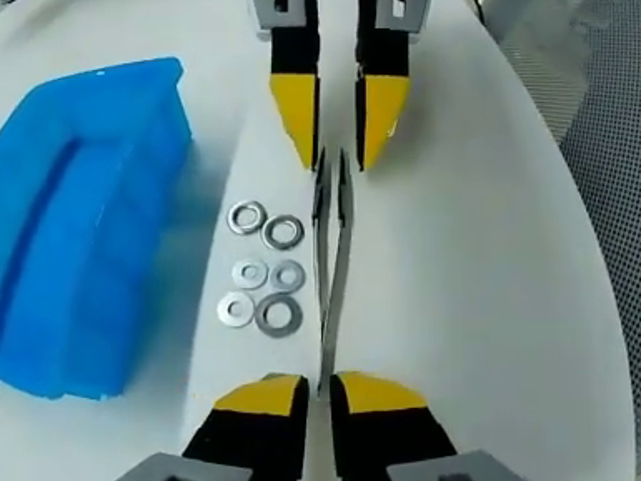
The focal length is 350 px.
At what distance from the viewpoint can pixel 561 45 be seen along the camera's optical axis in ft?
0.723

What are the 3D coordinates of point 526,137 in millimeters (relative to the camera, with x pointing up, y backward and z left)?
(66, -198, -138)

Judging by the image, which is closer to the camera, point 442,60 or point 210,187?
point 210,187

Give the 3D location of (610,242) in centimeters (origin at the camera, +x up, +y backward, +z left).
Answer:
(-0.5, -17.3, -19.0)

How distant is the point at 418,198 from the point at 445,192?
16 millimetres

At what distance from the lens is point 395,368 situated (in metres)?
0.132

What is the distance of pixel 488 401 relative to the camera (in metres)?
0.122

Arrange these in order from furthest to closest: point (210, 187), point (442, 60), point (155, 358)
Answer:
1. point (442, 60)
2. point (210, 187)
3. point (155, 358)

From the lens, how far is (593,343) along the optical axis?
130mm

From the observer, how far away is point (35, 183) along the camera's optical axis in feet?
0.556

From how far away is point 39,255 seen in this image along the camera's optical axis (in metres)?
0.154

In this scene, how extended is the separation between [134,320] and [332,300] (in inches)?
3.48

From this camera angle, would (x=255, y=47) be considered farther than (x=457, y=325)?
Yes

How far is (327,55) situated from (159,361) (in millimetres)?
233

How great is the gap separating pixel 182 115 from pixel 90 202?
0.074m

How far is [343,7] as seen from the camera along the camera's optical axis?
0.291 metres

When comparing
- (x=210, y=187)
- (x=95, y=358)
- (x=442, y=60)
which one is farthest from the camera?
(x=442, y=60)

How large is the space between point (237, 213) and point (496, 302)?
0.427ft

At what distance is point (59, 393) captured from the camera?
80mm

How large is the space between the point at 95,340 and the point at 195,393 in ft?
0.147

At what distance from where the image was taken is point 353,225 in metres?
0.165

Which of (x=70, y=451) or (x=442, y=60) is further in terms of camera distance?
(x=442, y=60)

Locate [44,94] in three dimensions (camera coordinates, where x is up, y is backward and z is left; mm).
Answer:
(91, -160, 179)
